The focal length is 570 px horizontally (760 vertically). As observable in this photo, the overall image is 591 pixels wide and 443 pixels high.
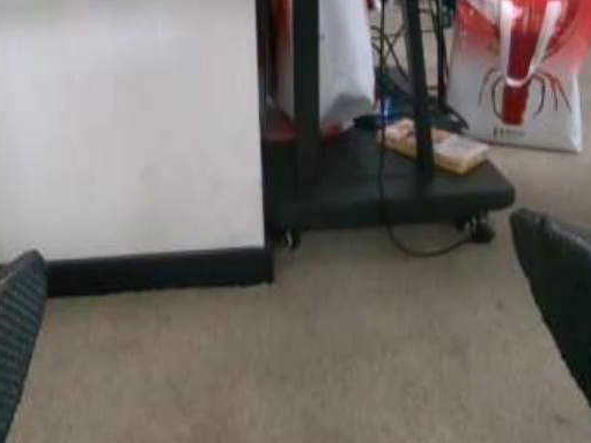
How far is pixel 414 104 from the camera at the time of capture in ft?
3.22

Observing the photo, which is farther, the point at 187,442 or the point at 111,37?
the point at 111,37

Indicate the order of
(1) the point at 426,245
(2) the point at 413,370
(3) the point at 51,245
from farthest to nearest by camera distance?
1. (1) the point at 426,245
2. (3) the point at 51,245
3. (2) the point at 413,370

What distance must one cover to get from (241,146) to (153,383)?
285mm

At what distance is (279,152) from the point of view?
3.627 feet

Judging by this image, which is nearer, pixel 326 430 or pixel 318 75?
pixel 326 430

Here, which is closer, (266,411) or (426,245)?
(266,411)

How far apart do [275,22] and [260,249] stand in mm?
357

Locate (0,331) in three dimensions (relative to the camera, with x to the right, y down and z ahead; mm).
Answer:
(-50, 14, 92)

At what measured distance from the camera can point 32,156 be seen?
0.80 metres

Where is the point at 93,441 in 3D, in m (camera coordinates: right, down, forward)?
(-0.236, 0.195, 0.646)

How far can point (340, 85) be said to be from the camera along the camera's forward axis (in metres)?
1.04

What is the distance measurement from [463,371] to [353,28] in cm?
50.4

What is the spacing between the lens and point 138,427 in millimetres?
663

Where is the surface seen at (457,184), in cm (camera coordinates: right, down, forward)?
(27.4, -4.6, 99.3)

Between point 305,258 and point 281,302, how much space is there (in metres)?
0.11

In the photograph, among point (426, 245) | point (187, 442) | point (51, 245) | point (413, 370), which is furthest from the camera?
point (426, 245)

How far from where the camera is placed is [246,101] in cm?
81.2

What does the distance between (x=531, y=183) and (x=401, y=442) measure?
702mm

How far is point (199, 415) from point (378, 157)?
0.55 meters

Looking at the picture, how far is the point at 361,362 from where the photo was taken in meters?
0.76

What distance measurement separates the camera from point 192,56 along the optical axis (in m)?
0.78

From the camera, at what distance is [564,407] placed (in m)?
0.70
